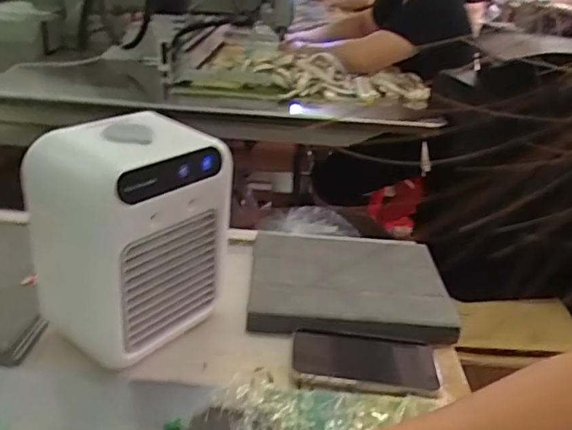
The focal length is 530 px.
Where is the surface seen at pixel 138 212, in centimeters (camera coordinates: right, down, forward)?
(-12.2, -0.2, 43.3)

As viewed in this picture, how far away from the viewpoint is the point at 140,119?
0.495 meters

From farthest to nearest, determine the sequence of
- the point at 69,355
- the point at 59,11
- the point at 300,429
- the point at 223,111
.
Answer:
the point at 59,11
the point at 223,111
the point at 69,355
the point at 300,429

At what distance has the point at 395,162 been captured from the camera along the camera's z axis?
71.73 inches

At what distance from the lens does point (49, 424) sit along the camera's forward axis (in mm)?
431

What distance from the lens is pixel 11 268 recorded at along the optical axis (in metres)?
0.614

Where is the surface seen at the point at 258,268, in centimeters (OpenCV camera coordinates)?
(-3.3, 6.4, 64.1)

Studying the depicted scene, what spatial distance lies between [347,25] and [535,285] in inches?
52.63

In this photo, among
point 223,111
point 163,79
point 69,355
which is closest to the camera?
point 69,355

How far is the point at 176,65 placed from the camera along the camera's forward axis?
1.283 meters

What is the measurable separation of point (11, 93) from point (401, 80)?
1.028 m

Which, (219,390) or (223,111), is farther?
(223,111)

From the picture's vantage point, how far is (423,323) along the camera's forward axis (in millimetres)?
574

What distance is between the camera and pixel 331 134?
1.320m

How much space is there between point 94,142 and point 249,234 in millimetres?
319

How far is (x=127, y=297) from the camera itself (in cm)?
46.6

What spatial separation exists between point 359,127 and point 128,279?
932 mm

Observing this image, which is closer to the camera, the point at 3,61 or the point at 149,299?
the point at 149,299

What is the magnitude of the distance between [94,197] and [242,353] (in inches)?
8.89

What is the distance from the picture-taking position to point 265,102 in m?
1.284

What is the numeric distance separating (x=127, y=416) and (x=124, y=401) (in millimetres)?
17

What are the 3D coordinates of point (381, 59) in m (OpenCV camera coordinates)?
(0.306, -0.495, 1.678)
